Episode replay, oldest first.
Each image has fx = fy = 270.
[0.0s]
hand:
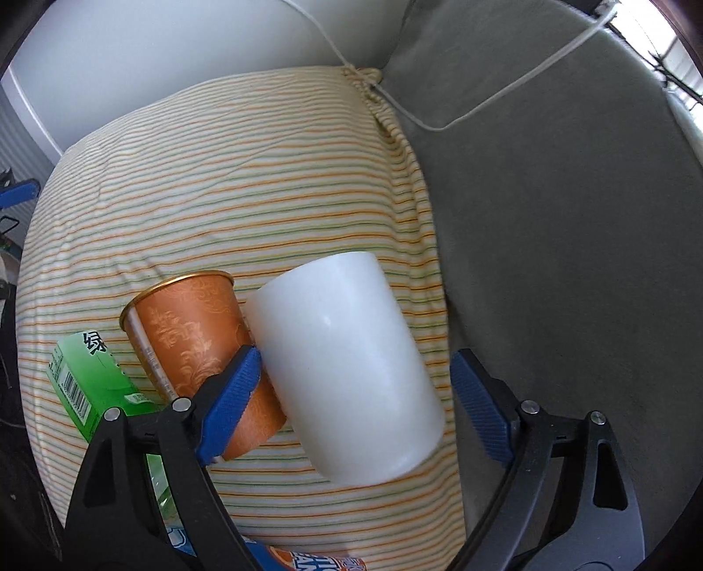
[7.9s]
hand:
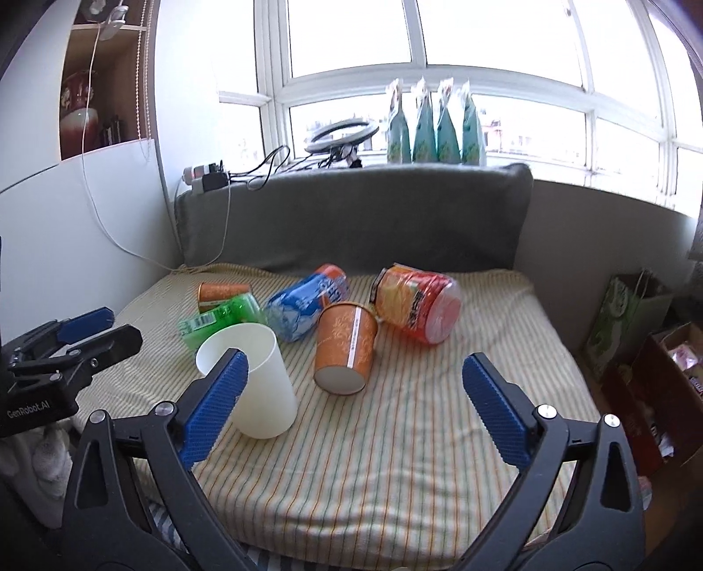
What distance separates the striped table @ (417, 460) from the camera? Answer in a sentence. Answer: It's roughly 19.0 cm from the lens.
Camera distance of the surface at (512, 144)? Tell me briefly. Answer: 99.4 cm or so.
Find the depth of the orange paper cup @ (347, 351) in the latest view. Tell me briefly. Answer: Around 25.5 cm.
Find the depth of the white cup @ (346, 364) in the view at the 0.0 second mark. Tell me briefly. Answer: 9.2 cm or so.
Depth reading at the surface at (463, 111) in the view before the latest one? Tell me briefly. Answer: About 15.2 cm from the camera.
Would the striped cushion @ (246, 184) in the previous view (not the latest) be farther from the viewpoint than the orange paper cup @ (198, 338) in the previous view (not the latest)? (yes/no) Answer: yes
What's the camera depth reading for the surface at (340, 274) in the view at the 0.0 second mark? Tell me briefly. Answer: Maybe 9.9 cm.
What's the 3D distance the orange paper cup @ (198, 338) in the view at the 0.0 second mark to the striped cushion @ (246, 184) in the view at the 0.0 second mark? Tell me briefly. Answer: Looks like 13.5 cm.
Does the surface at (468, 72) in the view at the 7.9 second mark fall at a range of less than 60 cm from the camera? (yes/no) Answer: no
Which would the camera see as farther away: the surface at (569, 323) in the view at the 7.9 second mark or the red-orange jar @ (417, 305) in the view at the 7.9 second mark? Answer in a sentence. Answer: The surface at (569, 323) in the view at the 7.9 second mark, it's more distant.
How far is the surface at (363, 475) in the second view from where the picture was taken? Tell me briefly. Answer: Close to 18.4 cm.
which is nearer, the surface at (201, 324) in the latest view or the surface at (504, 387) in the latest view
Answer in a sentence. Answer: That would be the surface at (504, 387) in the latest view.
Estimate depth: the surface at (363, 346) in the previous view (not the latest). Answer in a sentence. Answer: The surface at (363, 346) in the previous view (not the latest) sits about 9.4 cm away.
